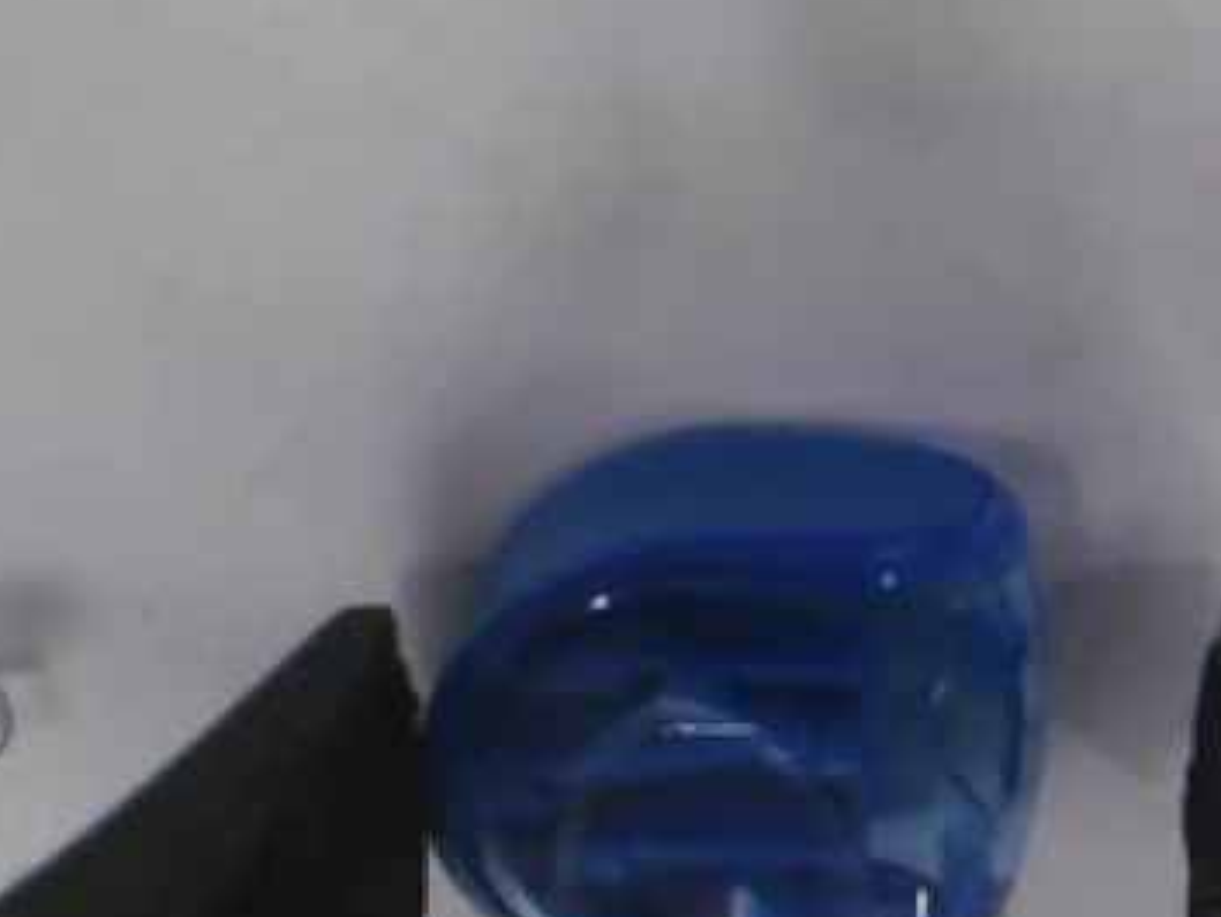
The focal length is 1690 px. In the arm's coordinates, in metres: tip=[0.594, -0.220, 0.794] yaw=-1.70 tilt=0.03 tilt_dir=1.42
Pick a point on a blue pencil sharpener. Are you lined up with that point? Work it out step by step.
Blue pencil sharpener: pixel (741, 718)
Spot straight below the gripper: (796, 648)
Offset right in the picture ≈ -0.003 m
Offset up in the picture ≈ 0.004 m
Picture right, in the arm's axes = (cos(yaw), sin(yaw)) = (cos(-1.70), sin(-1.70)) = (-0.129, -0.992)
Picture up, in the arm's axes = (-sin(yaw), cos(yaw)) = (0.992, -0.129)
Move = offset right × picture right + offset up × picture up = -0.003 × (-0.129, -0.992) + 0.004 × (0.992, -0.129) = (0.004, 0.002) m
Target = tip + move = (0.594, -0.220) + (0.004, 0.002) = (0.598, -0.218) m
Distance to move = √(0.004² + 0.002²) = 0.004 m
Lined up (within 0.02 m)? 0.004 < 0.02, so yes
